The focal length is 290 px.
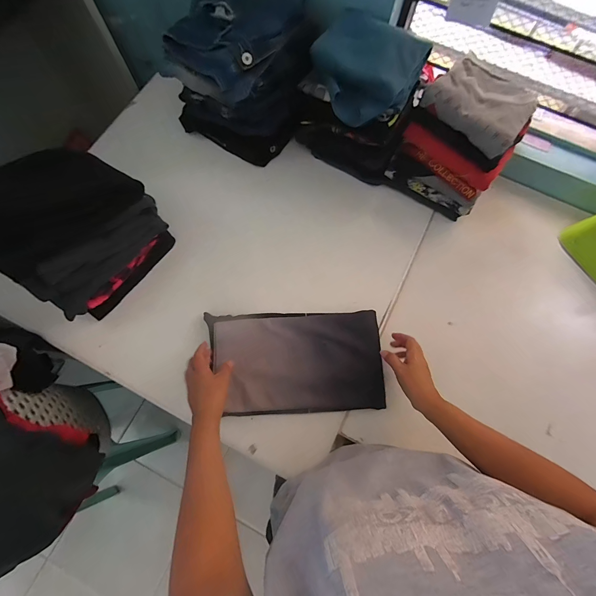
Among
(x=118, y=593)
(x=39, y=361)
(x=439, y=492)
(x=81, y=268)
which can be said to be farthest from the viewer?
(x=118, y=593)

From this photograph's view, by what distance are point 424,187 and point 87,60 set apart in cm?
86.5

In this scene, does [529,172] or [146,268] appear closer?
[146,268]

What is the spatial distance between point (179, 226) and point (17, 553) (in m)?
0.632

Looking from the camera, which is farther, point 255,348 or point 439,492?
point 255,348

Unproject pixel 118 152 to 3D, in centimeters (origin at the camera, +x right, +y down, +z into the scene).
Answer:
(-41.2, -33.5, 67.3)

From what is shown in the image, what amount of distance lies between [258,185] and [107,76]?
0.502 m

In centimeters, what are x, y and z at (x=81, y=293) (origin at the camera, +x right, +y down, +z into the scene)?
(-39.1, -0.8, 53.1)

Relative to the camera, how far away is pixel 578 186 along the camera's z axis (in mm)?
626

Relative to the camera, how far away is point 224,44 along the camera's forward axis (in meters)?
0.493

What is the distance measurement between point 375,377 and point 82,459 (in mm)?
519

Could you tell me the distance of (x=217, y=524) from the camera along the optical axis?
1.043 ft

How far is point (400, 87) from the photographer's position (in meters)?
0.502

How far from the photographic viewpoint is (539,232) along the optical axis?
0.639 m

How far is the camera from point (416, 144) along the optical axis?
59.2 centimetres

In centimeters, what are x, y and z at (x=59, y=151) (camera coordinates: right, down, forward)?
(-38.8, -23.9, 47.7)

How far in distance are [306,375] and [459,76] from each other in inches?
23.50

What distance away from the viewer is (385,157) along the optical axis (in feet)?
2.024

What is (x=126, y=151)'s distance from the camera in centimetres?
67.4

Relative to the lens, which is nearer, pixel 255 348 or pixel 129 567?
pixel 255 348

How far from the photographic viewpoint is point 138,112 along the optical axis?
688mm

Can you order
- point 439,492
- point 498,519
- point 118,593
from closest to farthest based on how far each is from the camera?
point 498,519, point 439,492, point 118,593

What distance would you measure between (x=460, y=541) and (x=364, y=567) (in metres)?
0.081
